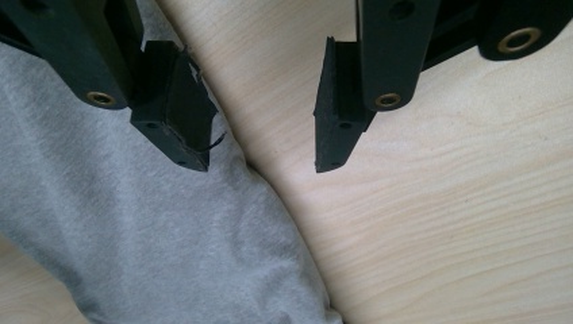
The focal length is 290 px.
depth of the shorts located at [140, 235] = 201 millimetres.
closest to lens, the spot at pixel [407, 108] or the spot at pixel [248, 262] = The spot at pixel [407, 108].
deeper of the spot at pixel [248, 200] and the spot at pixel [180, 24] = The spot at pixel [248, 200].
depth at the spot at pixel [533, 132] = 143 millimetres.
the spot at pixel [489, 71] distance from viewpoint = 132 millimetres.
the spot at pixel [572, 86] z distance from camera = 131 millimetres.
